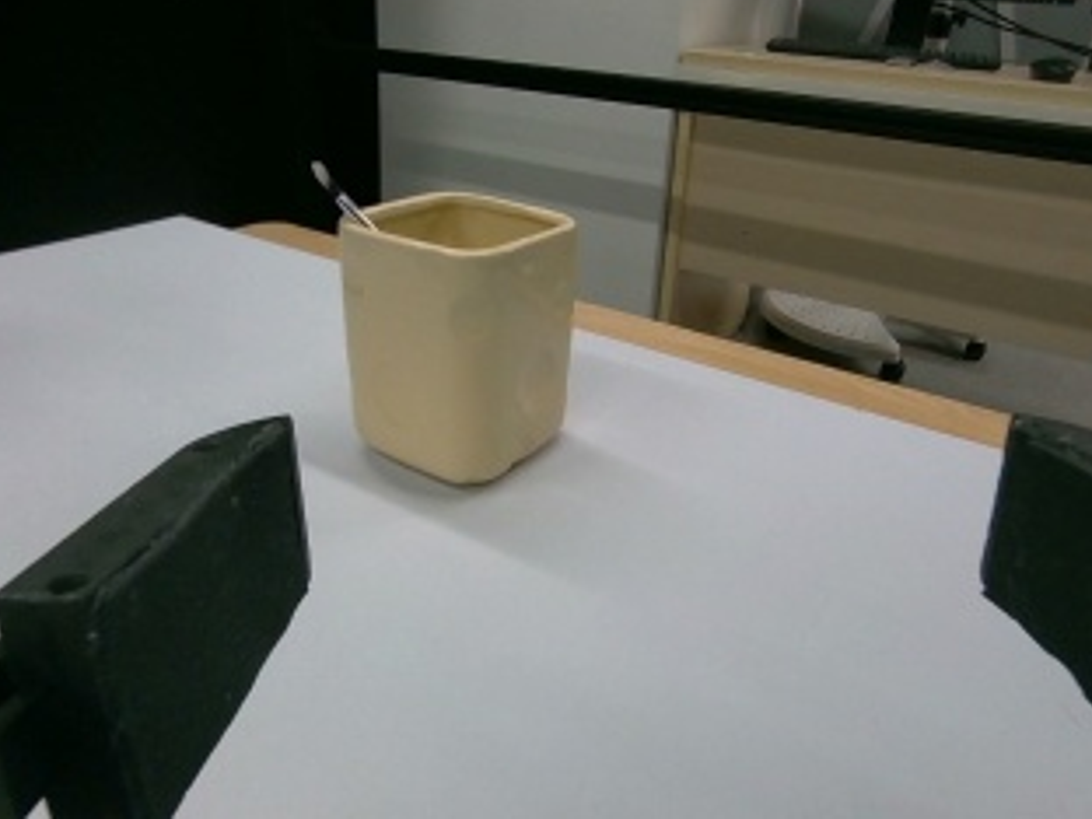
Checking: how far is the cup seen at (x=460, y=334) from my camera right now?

Around 292 millimetres.

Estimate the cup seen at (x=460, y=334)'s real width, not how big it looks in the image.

Around 95 millimetres.

